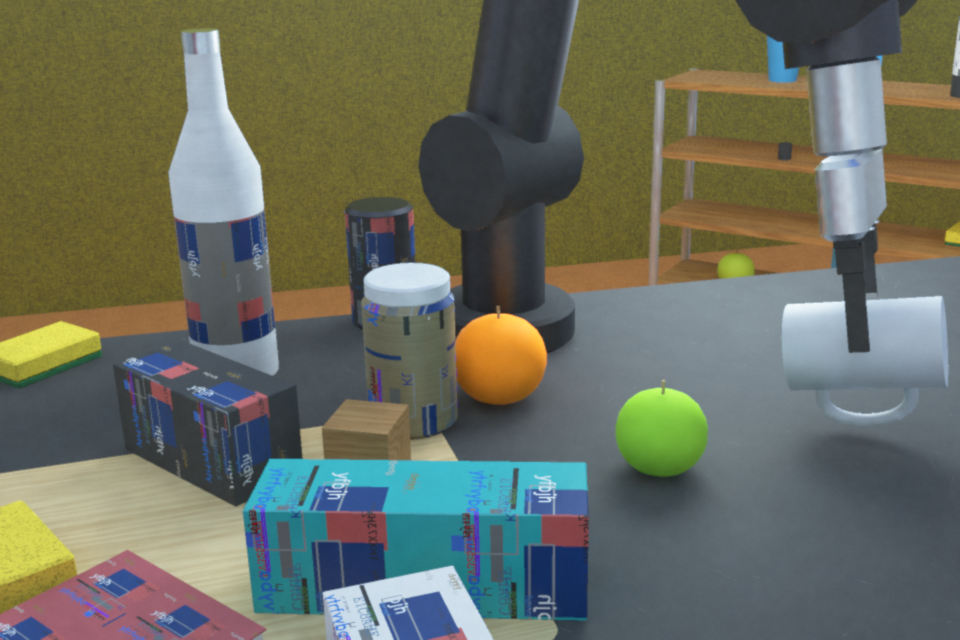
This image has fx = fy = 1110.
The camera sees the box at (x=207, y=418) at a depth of seventy-seven centimetres.
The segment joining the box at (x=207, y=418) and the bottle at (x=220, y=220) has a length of twenty-two centimetres.
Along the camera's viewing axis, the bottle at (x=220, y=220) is ninety-two centimetres out.
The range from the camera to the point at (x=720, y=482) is eighty centimetres.
